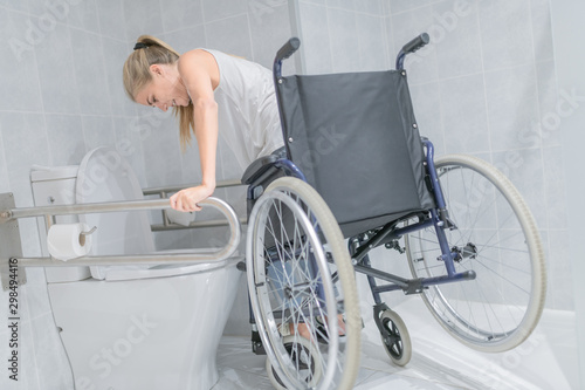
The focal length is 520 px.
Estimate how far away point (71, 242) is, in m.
1.49
